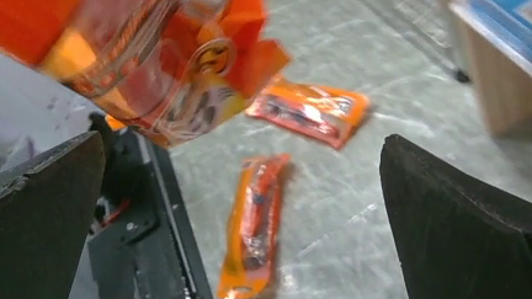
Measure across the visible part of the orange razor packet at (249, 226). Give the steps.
Physical size ~ 5.8 cm
Opposite edges: (228, 223), (277, 230)
Apparent size = sqrt((277 - 228)**2 + (230 - 223)**2) = 49 px
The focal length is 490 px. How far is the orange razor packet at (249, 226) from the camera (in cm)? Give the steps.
Depth = focal length * physical size / apparent size = 490 * 5.8 / 49 = 58.0 cm
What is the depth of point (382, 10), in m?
0.703
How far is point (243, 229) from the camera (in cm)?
55.5
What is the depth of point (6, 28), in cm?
7.3
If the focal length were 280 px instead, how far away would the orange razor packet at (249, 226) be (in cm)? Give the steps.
Depth = focal length * physical size / apparent size = 280 * 5.8 / 49 = 33.1 cm
